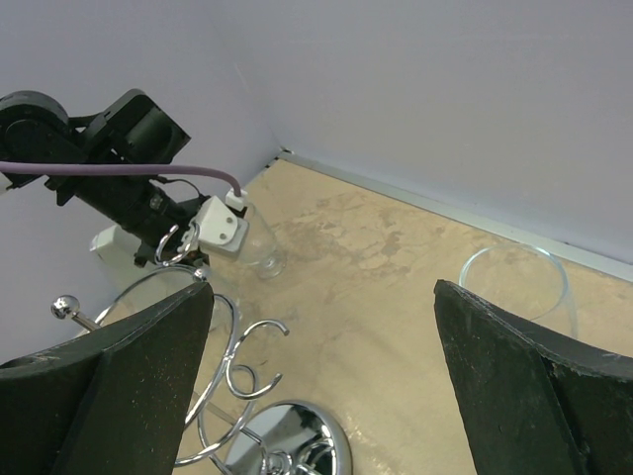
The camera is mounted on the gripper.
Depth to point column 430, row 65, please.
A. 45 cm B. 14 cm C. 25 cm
A
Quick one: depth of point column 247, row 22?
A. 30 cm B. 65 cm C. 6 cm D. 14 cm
B
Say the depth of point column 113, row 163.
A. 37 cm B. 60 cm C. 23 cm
A
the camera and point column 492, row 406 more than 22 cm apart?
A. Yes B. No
B
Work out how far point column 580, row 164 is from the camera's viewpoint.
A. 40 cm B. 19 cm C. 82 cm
A
